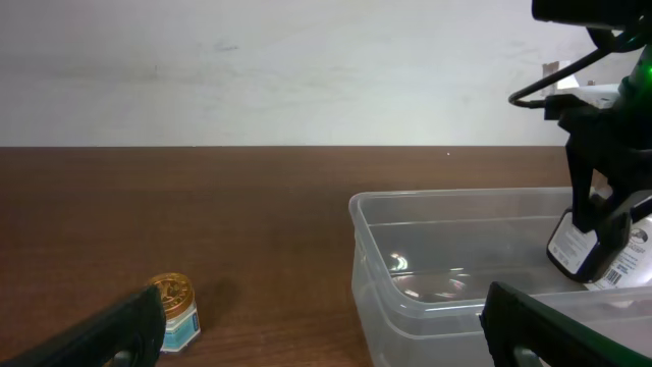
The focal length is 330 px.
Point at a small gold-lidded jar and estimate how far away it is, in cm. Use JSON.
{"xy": [173, 284], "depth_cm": 24.9}
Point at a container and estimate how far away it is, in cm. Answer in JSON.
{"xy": [446, 241], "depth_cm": 33.2}
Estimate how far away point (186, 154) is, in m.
0.567
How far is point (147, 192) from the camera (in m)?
0.456
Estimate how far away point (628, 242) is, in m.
0.279
